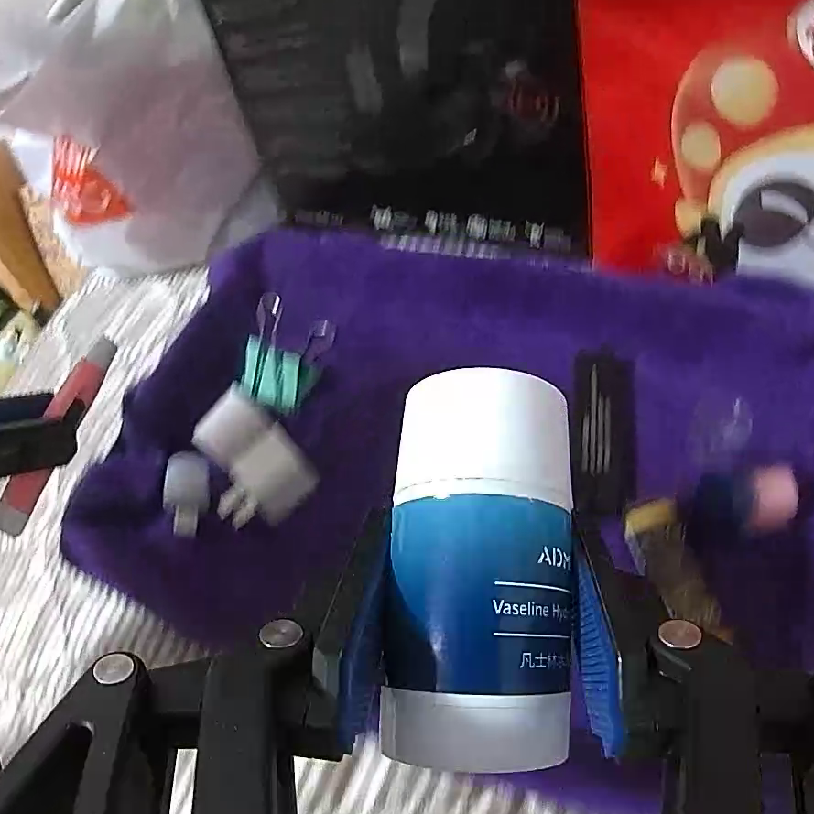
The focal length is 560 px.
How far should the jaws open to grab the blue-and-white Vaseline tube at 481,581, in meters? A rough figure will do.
0.03 meters
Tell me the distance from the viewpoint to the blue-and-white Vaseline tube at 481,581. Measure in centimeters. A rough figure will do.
9 centimeters
